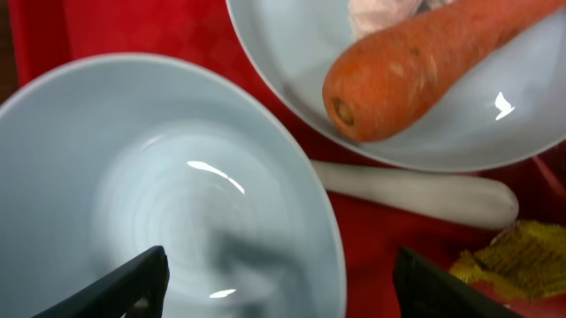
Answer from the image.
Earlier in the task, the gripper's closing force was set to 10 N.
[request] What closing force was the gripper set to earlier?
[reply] The closing force was set to 10 N.
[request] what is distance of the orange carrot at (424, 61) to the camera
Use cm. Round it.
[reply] roughly 10 cm
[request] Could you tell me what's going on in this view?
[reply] Two pale dishes sit on a red surface, an empty one on the left and one at the top right holding a carrot and something pale. A whitish handle-like piece lies between them, and a crumpled yellow-gold wrapper is at the lower right. Two dark gripper fingers poke in from the bottom edge.
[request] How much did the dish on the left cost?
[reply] Can't tell from the photo.
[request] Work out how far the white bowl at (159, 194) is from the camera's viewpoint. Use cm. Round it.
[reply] roughly 13 cm
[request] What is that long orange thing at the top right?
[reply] It's a carrot.
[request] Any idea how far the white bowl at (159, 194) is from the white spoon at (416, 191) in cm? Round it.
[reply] roughly 11 cm
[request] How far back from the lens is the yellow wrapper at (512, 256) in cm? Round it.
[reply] roughly 10 cm
